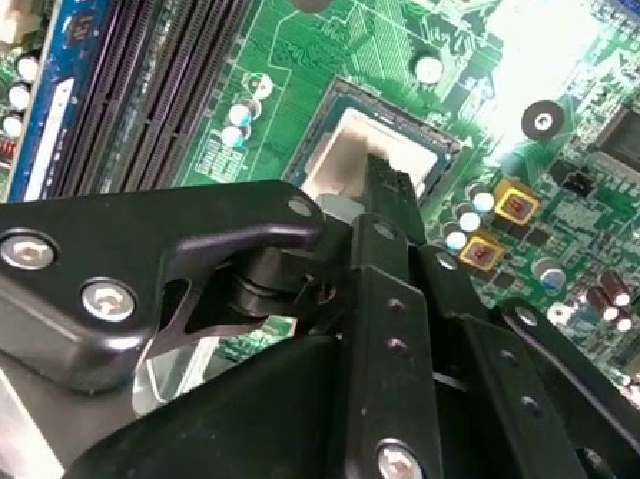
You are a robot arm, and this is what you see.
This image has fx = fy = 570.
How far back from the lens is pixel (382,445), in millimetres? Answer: 67 millimetres
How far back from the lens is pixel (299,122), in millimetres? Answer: 165 millimetres
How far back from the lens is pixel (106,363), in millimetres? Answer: 69 millimetres
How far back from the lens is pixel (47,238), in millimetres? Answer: 76 millimetres
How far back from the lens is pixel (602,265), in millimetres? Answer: 184 millimetres
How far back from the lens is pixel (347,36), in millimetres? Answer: 153 millimetres
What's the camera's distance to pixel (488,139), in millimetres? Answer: 165 millimetres
